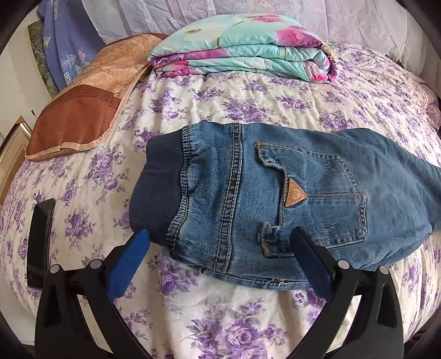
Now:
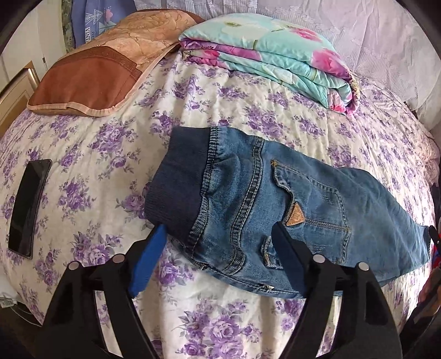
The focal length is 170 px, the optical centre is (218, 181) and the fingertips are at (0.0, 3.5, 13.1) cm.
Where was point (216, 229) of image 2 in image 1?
[198, 226]
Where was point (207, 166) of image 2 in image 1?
[185, 165]
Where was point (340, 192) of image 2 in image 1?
[341, 156]
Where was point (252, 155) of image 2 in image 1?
[232, 142]
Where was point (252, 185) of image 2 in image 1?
[232, 171]
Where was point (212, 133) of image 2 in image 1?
[184, 133]
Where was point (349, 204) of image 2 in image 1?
[355, 167]
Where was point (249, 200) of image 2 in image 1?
[234, 188]
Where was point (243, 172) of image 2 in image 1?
[220, 160]
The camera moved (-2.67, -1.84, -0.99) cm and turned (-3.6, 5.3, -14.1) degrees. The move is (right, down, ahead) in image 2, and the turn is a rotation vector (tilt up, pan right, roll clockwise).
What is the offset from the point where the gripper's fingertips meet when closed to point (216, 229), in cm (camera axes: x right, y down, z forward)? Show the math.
In image 1: (198, 226)
Lens distortion: small
Corrected for the turn = (198, 226) rotated by (3.6, -5.3, 14.1) degrees = (173, 207)
Disparity in x = 173 - 216 = -43 px
Pixels from centre = 173 - 218 = -45 px
Depth = (focal length * move right - pixels from centre * move ahead) / disparity = (170 * (-2.67) - (-45) * (-0.99)) / (-43) = (-453.9 - 44.55) / (-43) = -498.45 / (-43) = 11.6 cm
Right of the camera = (x - centre x) * depth / focal length = (216 - 218) * 11.6 / 170 = -0.1 cm
Down from the camera = (y - centre y) * depth / focal length = (229 - 181) * 11.6 / 170 = 3.3 cm
From the fingertips = (right, down, depth) - fingertips = (-0.1, 3.3, 11.6) - (0.0, 3.5, 13.1) = (-0.1, -0.2, -1.5) cm
Would closing now pinch that exact spot? yes
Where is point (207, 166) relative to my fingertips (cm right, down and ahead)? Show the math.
In image 1: (185, 165)
Lens distortion: small
Corrected for the turn = (185, 165) rotated by (3.6, -5.3, 14.1) degrees = (175, 144)
Disparity in x = 175 - 207 = -32 px
Pixels from centre = 175 - 218 = -43 px
Depth = (focal length * move right - pixels from centre * move ahead) / disparity = (170 * (-2.67) - (-43) * (-0.99)) / (-32) = (-453.9 - 42.57) / (-32) = -496.47 / (-32) = 15.5 cm
Right of the camera = (x - centre x) * depth / focal length = (207 - 218) * 15.5 / 170 = -1.0 cm
Down from the camera = (y - centre y) * depth / focal length = (166 - 181) * 15.5 / 170 = -1.4 cm
From the fingertips = (right, down, depth) - fingertips = (-1.0, -1.4, 15.5) - (0.0, 3.5, 13.1) = (-1.0, -4.9, 2.4) cm
Would closing now pinch that exact spot? no
